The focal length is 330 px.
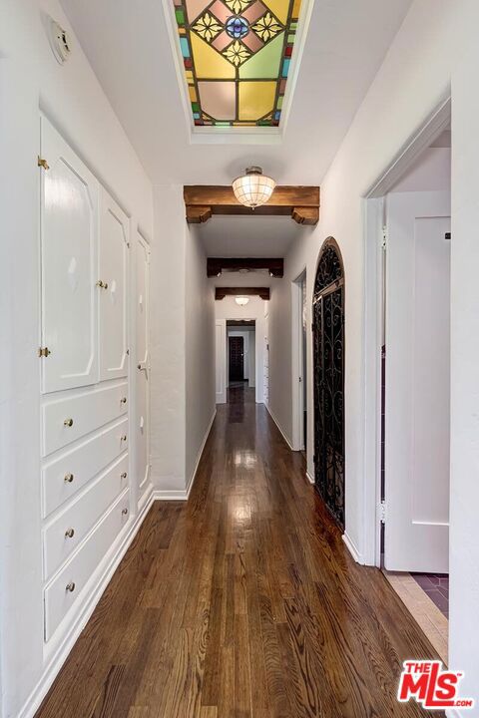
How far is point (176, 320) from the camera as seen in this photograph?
2.84 m

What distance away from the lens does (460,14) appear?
3.39 ft

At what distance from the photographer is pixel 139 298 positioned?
2471mm

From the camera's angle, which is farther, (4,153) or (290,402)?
(290,402)

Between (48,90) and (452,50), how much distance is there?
141 centimetres

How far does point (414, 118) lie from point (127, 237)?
1686mm

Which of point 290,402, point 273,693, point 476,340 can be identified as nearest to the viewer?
point 476,340

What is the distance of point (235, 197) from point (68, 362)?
204 centimetres

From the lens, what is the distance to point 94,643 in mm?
1411

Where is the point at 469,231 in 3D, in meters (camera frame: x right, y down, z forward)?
(0.69, -0.38, 1.00)

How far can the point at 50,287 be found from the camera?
4.20 ft

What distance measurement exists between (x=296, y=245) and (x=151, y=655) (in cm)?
377

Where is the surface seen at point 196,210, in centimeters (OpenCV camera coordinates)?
(-37, -125, 283)

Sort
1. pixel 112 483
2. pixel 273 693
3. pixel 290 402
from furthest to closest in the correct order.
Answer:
pixel 290 402 → pixel 112 483 → pixel 273 693

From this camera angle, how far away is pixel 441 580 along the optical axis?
182 centimetres

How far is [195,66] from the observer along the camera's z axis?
1.80m

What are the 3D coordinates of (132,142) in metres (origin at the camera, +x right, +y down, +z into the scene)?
(-0.70, -1.42, 2.18)

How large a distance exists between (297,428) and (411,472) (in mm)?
2384

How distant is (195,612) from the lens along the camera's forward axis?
1.58m

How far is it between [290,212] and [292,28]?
136 centimetres

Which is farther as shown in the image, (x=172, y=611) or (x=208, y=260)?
(x=208, y=260)

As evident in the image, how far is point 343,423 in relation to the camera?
2.29 metres

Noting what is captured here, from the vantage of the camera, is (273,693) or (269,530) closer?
(273,693)
